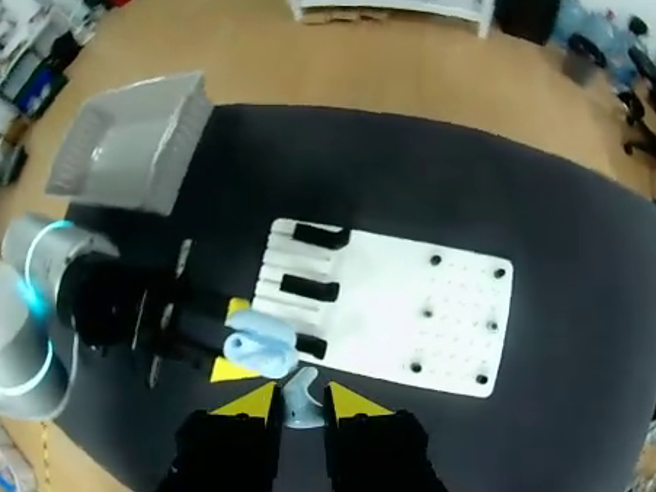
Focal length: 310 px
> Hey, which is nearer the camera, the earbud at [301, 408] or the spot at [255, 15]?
earbud at [301, 408]
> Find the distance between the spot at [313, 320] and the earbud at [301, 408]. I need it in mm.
244
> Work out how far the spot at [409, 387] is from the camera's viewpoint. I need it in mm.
306
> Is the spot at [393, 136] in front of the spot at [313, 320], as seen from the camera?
nope
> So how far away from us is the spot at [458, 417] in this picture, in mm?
287
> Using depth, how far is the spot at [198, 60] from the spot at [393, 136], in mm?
1910
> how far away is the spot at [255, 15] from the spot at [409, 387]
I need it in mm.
2371
